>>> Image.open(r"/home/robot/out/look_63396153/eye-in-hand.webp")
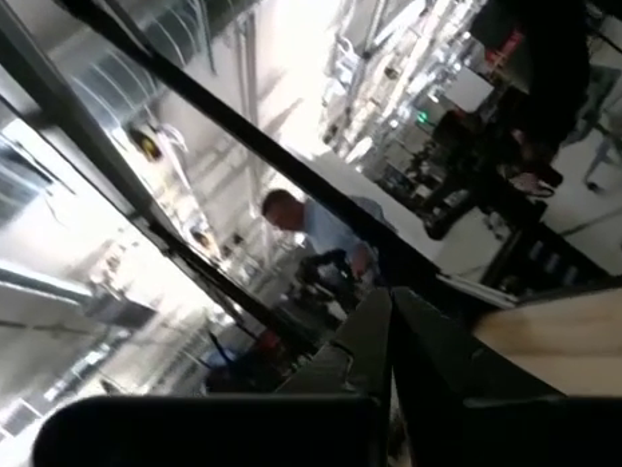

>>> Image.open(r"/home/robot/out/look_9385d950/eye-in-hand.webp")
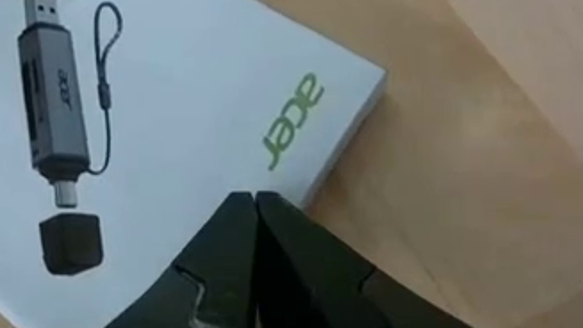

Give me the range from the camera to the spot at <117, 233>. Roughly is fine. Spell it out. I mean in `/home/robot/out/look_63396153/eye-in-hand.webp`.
Fourteen feet
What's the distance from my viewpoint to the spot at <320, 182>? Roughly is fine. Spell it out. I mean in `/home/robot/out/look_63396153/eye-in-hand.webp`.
Three feet
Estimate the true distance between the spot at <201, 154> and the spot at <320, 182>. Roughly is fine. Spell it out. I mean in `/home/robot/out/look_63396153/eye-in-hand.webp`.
Twelve feet
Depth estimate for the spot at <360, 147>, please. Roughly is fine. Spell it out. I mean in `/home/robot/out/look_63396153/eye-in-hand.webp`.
Sixteen feet
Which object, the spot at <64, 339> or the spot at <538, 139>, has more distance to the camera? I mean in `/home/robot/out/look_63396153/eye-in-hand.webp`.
The spot at <64, 339>
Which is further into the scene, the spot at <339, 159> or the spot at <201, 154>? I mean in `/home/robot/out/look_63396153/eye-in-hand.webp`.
The spot at <339, 159>
